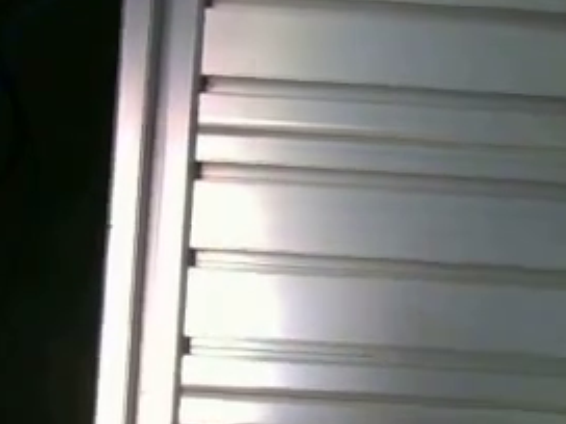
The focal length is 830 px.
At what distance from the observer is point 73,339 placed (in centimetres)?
120.0

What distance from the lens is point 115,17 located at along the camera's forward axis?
4.237 feet

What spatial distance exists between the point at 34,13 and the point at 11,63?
3.26 inches

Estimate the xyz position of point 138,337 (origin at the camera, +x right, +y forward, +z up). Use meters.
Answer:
(-0.065, 0.372, -0.057)

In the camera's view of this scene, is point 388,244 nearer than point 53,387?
Yes

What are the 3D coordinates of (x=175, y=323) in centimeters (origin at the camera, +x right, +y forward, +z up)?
(-4.8, 36.9, -5.0)

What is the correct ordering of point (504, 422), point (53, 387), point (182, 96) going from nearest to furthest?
point (504, 422) → point (182, 96) → point (53, 387)

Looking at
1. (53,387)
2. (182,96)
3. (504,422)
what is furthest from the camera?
(53,387)

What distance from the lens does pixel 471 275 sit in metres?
0.369

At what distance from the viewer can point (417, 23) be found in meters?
0.392

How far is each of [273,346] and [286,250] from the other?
43 millimetres

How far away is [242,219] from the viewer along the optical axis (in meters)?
0.377

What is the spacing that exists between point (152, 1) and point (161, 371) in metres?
0.169

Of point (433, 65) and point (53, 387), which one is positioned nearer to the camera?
point (433, 65)

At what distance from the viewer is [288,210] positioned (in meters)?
0.377

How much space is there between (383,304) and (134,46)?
163mm

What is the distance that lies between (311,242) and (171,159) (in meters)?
0.073

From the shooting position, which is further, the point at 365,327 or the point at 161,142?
the point at 161,142

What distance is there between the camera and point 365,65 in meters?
0.389

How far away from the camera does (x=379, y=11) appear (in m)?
0.394

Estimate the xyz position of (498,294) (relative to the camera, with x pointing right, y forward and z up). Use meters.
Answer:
(0.097, 0.367, -0.037)

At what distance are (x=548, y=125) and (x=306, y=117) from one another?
0.111 m

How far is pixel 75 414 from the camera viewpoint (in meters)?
1.179
